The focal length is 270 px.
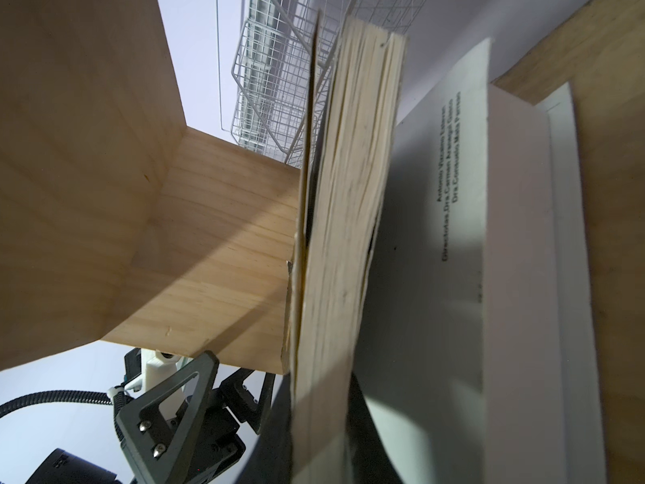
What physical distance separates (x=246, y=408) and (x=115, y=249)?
19.7 cm

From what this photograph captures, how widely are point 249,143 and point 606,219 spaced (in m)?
0.52

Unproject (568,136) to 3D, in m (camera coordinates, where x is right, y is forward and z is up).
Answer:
(0.098, 0.110, 0.040)

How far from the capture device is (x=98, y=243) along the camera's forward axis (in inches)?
6.93

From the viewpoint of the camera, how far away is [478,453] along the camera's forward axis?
72mm

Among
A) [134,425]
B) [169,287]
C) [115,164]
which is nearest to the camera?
[115,164]

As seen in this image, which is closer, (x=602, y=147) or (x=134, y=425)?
(x=602, y=147)

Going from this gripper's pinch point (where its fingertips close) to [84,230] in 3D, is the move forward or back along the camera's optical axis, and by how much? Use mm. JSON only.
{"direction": "forward", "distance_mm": 61}

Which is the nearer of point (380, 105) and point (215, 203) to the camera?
point (380, 105)

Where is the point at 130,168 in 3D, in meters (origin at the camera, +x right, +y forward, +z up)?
(-0.138, 0.189, 0.049)

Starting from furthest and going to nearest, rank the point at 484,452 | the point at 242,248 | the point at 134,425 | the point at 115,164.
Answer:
the point at 242,248
the point at 134,425
the point at 115,164
the point at 484,452

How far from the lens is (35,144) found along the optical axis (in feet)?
0.35

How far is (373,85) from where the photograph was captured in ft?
0.24

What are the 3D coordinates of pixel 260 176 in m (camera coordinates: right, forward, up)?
(-0.069, 0.295, 0.068)

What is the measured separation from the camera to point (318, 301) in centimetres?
6.8

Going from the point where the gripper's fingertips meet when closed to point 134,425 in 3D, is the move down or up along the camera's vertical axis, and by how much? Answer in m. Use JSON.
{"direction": "down", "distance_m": 0.080}

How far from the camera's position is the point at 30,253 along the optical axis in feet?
0.40

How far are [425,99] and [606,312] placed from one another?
0.10 meters

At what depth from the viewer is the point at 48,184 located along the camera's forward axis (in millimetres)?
120

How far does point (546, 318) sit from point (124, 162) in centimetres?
23.7

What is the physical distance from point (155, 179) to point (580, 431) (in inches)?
11.48

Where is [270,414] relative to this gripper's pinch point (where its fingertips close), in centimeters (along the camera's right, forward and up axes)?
(-1.1, -2.0, 0.3)

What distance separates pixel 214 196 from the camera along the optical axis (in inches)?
10.81

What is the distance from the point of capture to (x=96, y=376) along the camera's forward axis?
55.0 centimetres

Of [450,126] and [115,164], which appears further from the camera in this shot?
[115,164]

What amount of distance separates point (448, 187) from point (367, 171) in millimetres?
46

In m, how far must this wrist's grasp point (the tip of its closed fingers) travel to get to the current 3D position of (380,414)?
0.04
